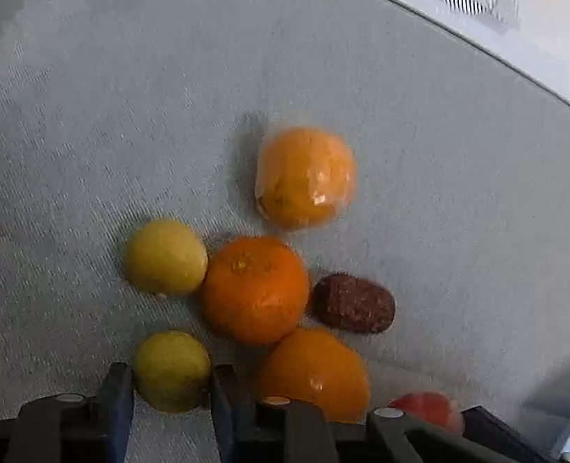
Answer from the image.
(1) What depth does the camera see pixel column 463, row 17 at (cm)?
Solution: 30.6
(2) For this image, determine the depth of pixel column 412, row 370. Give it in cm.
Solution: 20.8
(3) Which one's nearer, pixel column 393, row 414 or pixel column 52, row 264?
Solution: pixel column 393, row 414
